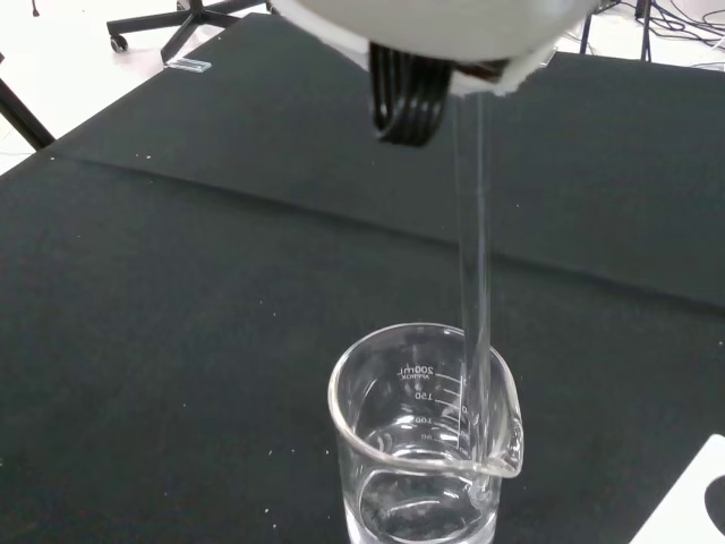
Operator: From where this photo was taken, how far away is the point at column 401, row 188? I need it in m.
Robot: 0.519 meters
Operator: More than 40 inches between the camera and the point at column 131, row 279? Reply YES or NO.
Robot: NO
